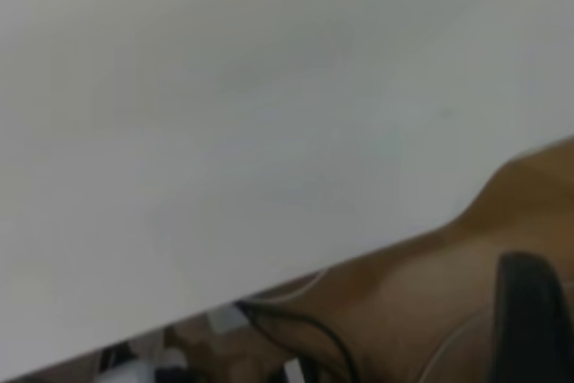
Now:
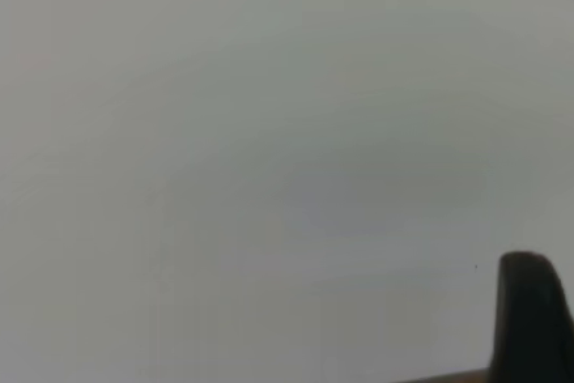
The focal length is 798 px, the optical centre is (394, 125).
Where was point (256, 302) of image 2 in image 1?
[166, 213]
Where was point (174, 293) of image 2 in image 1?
[76, 218]
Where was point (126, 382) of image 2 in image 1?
[46, 317]
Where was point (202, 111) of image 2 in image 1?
[60, 14]
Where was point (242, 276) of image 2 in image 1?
[145, 189]
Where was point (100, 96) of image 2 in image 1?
out of view
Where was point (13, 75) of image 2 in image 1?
out of view
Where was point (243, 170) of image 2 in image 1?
[122, 75]
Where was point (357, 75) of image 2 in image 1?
out of view
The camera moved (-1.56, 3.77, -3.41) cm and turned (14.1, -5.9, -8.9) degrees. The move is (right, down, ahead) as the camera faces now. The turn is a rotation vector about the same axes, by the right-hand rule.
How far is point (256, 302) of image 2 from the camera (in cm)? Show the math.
Match in image 1: (166, 213)
Lens distortion: small
Corrected for the turn = (166, 213) rotated by (-14.1, 5.9, 8.9) degrees = (216, 384)
Shift in y = 384 − 302 = 82 px
Pixels from centre = 384 − 125 = 259 px
Depth = (focal length × move down − pixels from centre × move ahead) / shift = (798 × 3.77 − 259 × (-3.41)) / 82 = (3008.46 − (-883.19)) / 82 = 3891.65 / 82 = 47.5 cm
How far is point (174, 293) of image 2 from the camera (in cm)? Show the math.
Match in image 1: (76, 218)
Lens distortion: small
Corrected for the turn = (76, 218) rotated by (-14.1, 5.9, 8.9) degrees = (128, 373)
Shift in y = 373 − 293 = 80 px
Pixels from centre = 373 − 125 = 248 px
Depth = (focal length × move down − pixels from centre × move ahead) / shift = (798 × 3.77 − 248 × (-3.41)) / 80 = (3008.46 − (-845.68)) / 80 = 3854.14 / 80 = 48.2 cm
